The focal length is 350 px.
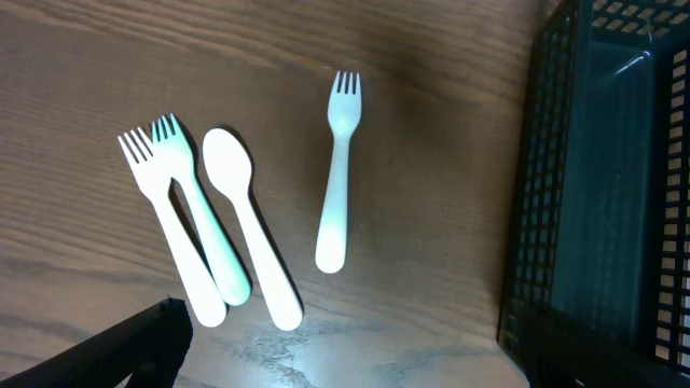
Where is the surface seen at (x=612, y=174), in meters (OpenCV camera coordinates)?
(0.211, -0.017, 0.276)

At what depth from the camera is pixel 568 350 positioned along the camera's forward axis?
0.072 metres

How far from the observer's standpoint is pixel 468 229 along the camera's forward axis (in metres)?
0.272

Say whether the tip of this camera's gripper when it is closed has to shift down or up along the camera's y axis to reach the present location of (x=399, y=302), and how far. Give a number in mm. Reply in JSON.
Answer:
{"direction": "down", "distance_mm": 47}

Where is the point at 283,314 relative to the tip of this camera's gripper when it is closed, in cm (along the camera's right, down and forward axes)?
(-4.7, 5.4, 16.2)

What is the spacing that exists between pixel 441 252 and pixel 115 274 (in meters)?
0.249

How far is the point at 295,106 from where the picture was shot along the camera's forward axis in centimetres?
28.3

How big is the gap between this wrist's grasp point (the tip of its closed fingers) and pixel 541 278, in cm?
16.7

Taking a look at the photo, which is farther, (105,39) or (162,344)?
(105,39)

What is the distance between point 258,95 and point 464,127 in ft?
0.554

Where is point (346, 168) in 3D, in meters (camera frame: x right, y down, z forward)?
(-0.001, -0.020, 0.274)

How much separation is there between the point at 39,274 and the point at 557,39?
420mm

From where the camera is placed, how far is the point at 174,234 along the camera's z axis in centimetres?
26.1

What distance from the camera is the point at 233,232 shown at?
0.878ft

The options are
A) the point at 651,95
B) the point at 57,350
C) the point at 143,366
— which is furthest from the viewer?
the point at 651,95

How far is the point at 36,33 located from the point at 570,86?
411 millimetres

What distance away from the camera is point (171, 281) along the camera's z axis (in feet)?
0.865

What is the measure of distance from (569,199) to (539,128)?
7.3cm

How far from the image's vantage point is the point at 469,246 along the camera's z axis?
27.0cm

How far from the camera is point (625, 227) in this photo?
0.887 feet

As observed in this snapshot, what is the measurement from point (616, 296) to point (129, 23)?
448 millimetres

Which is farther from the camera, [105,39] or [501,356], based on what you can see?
[105,39]

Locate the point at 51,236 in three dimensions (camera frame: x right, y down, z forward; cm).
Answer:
(-22.9, 3.2, 26.7)

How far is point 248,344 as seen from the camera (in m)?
0.259

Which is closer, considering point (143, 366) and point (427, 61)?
point (143, 366)

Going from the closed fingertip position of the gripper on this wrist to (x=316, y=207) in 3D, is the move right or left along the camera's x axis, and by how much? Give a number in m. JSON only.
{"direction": "left", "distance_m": 0.023}

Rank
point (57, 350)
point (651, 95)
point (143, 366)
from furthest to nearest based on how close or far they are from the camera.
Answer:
1. point (651, 95)
2. point (57, 350)
3. point (143, 366)
